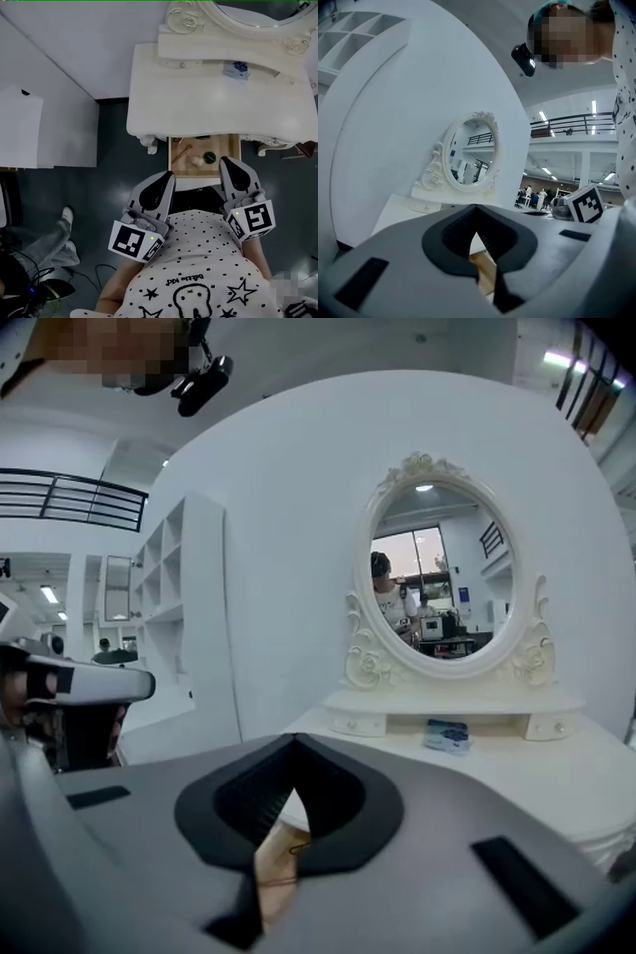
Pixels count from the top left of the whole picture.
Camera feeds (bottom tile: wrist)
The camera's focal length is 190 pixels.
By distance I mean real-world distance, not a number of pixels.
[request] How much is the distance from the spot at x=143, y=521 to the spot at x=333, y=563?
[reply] 122.6 in
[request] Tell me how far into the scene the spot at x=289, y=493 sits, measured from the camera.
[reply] 28.0 in
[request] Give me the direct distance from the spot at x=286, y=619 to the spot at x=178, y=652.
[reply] 41.4 in
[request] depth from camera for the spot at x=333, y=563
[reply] 25.7 in
